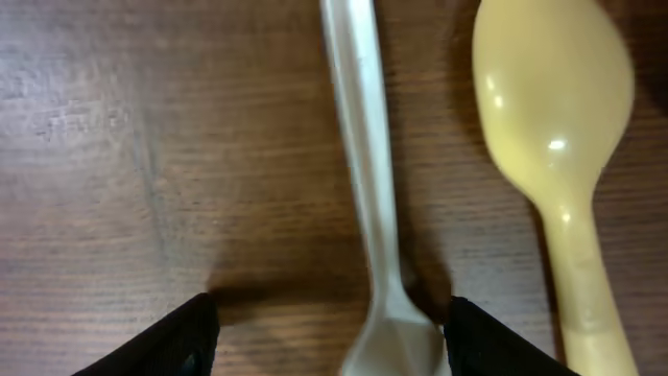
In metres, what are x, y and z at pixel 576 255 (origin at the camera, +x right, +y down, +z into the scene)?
(0.067, 0.019, 0.091)

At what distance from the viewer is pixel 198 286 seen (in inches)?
3.75

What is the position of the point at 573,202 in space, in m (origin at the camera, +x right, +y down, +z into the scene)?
(0.061, 0.004, 0.085)

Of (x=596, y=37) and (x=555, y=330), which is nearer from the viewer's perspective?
(x=596, y=37)

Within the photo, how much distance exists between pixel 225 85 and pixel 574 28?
78 mm

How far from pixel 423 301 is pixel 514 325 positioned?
0.030 m

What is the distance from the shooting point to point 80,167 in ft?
0.282

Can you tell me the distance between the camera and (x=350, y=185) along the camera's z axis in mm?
89

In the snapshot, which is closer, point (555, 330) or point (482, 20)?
point (482, 20)

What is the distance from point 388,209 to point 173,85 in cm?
6.1

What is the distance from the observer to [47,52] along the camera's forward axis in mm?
79

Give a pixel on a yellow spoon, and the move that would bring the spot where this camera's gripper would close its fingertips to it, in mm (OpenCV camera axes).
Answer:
[558, 125], offset (51, -48, -20)

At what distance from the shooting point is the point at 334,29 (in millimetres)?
77

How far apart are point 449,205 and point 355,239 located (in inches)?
1.06

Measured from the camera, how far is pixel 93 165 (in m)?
0.086

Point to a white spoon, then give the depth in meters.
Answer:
(367,188), 0.086 meters

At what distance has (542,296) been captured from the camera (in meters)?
0.099

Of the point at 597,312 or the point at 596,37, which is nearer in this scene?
the point at 596,37

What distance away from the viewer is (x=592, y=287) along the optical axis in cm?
9.4
